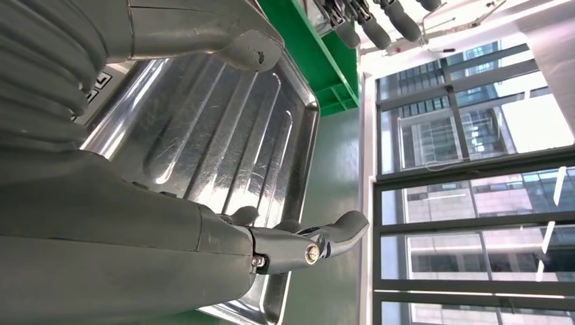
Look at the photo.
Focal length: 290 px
The spot at pixel (294, 74) is at a depth of 39.6 centimetres.
